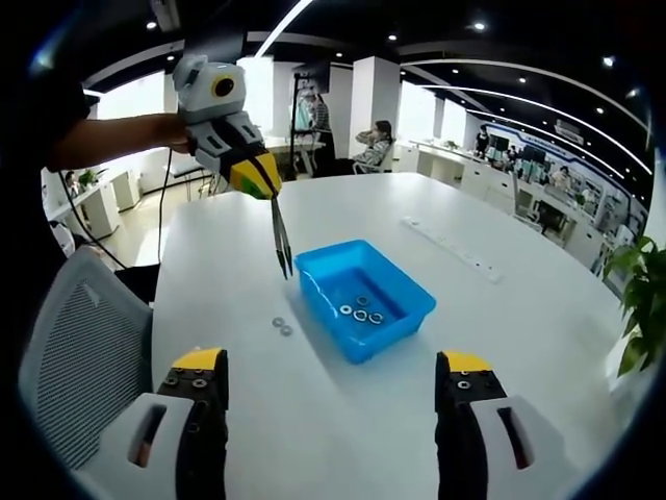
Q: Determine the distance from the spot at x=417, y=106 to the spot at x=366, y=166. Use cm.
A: 350.5
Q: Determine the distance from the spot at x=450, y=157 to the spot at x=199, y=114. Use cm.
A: 327.4
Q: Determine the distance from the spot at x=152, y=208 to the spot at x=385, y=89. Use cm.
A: 460.5
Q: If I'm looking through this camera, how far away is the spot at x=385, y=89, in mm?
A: 3308
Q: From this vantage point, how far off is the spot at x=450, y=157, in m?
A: 2.609
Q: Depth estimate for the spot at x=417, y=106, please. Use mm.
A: 4012
